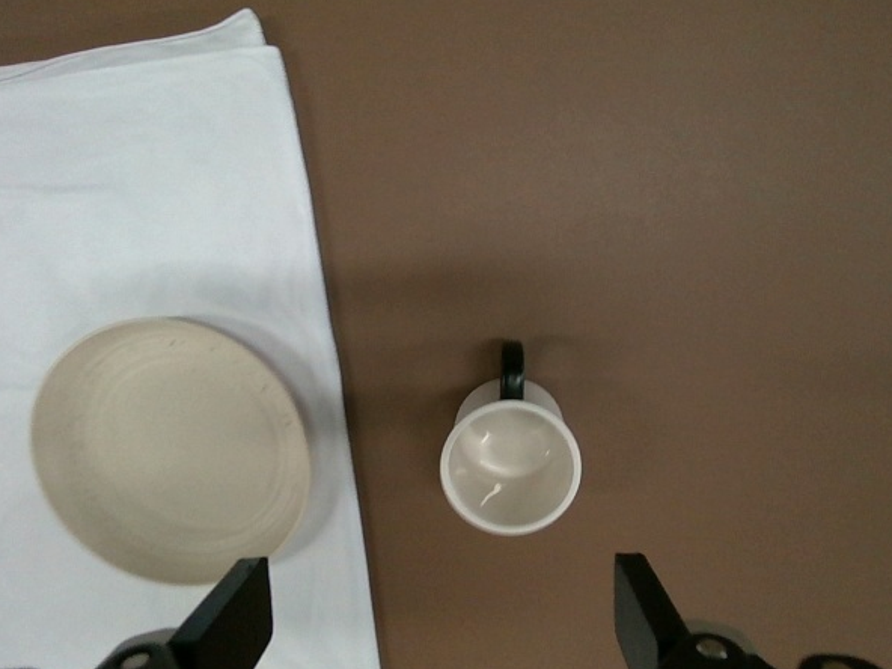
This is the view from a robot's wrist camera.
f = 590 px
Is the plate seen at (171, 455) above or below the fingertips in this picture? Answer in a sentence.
In the picture, the plate seen at (171, 455) is above the fingertips.
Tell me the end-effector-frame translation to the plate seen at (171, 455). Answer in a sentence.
Move 24.1 cm to the left, 6.0 cm down and 30.9 cm forward.
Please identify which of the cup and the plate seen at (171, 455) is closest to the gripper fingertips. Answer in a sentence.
That would be the cup.
